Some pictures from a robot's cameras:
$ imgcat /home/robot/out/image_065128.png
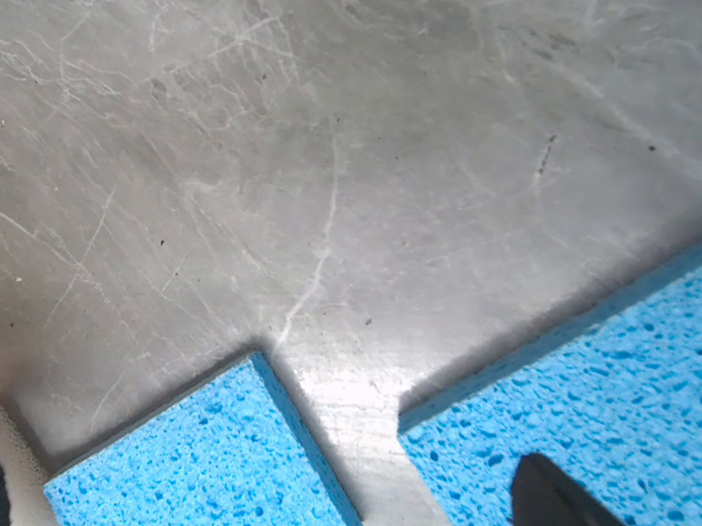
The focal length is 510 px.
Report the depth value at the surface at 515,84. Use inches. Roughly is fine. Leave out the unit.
7
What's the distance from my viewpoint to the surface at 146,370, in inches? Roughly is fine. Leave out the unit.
9
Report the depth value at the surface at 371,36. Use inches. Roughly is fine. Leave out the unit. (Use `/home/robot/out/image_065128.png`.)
7
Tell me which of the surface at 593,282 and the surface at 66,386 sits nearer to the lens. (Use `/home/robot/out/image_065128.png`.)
surface at 593,282
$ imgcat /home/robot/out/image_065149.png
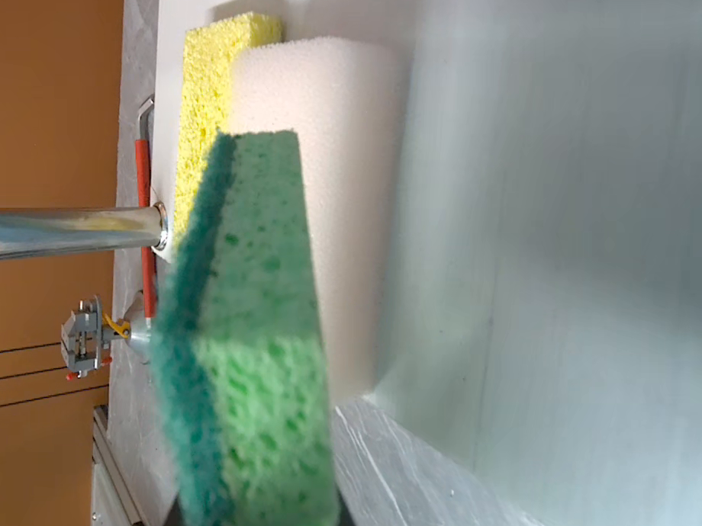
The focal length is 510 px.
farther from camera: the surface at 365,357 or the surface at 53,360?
surface at 53,360
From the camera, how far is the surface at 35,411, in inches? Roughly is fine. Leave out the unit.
27
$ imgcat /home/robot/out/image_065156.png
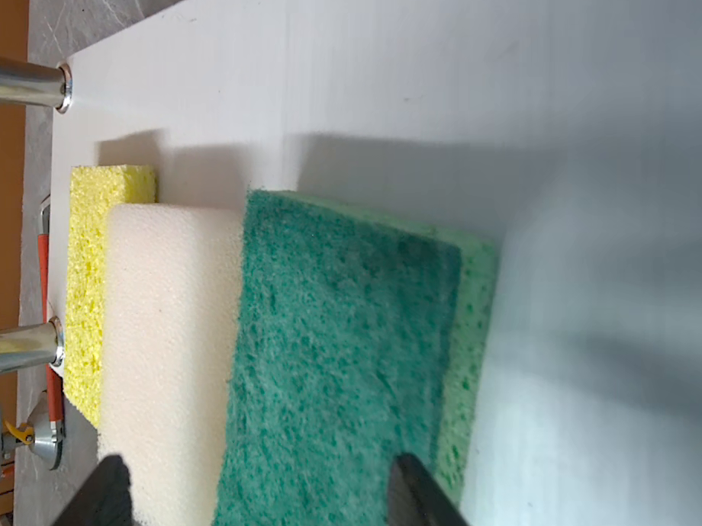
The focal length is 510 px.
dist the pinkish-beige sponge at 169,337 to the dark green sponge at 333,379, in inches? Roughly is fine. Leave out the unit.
3
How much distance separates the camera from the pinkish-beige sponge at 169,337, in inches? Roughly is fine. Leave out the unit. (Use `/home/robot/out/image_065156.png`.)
7
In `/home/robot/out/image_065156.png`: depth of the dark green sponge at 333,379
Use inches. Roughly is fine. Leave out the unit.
5
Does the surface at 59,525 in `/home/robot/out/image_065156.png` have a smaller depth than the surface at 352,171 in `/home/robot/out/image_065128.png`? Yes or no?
yes
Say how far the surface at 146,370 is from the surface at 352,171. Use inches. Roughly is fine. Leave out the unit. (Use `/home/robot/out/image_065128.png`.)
5
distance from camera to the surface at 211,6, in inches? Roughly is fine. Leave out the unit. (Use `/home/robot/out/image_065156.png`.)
8
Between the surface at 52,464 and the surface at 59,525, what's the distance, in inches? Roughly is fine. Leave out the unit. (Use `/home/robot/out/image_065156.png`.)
21
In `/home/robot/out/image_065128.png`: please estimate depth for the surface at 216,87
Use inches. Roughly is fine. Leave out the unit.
8
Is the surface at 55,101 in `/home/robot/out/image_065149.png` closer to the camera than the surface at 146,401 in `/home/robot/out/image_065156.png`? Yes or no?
no
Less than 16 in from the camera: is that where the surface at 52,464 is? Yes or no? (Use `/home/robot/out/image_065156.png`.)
no
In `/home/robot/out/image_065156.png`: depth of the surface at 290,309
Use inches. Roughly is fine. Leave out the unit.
6
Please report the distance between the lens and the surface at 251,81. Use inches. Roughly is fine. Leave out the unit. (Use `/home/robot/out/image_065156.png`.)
7
